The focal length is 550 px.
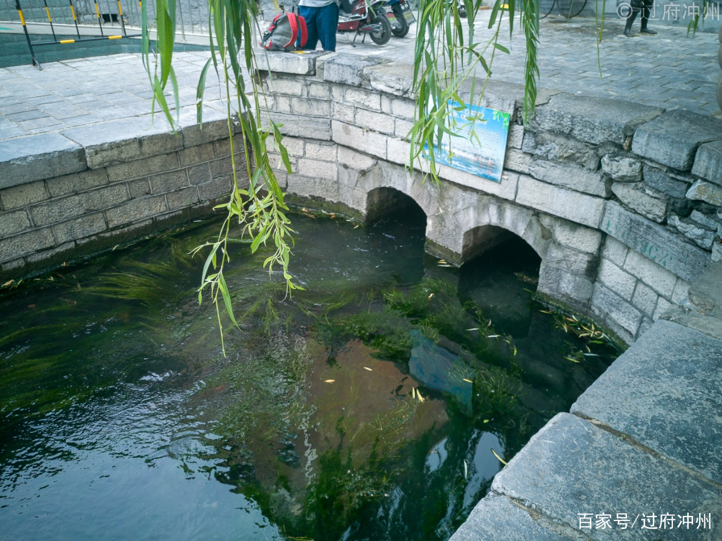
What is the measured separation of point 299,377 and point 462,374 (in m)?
1.31

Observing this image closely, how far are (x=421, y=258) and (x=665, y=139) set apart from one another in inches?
111

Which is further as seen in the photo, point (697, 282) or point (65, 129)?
point (65, 129)

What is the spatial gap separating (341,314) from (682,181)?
2.90 m

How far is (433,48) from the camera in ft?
6.00

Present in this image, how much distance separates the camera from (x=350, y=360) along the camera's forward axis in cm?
454

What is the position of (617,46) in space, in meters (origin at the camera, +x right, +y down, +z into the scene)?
(3.39, -2.96, 7.29)

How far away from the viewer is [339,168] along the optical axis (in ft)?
21.1

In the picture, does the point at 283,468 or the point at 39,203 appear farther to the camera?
the point at 39,203

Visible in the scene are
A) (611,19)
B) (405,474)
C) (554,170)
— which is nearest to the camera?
(405,474)

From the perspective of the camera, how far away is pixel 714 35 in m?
7.90

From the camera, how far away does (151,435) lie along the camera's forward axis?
3.77 metres

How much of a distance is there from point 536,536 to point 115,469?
2889 mm

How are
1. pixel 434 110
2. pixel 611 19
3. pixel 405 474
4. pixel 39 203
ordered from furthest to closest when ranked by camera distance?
pixel 611 19 > pixel 39 203 > pixel 405 474 > pixel 434 110

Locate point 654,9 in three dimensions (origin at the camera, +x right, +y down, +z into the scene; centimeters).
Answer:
(451, -400, 846)

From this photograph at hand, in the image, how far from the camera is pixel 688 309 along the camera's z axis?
2543mm

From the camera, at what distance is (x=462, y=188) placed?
5.32 metres

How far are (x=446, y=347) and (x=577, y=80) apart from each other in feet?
10.7

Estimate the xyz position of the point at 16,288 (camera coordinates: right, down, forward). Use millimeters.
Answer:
(-3313, 172, 5293)

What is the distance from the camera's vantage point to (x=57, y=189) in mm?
5324

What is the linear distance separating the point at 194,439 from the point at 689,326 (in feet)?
9.95

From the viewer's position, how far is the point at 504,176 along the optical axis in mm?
4855

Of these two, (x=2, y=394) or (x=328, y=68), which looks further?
(x=328, y=68)
